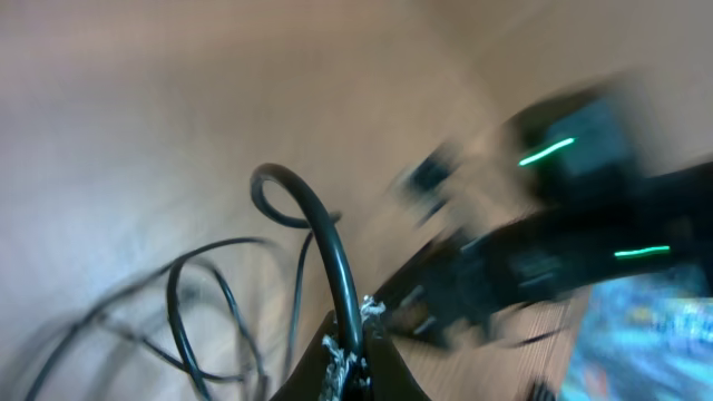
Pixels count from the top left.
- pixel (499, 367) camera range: 55 centimeters
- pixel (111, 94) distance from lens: 36 centimeters
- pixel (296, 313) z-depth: 40 centimeters
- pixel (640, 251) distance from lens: 20 centimeters
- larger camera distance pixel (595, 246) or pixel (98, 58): pixel (98, 58)
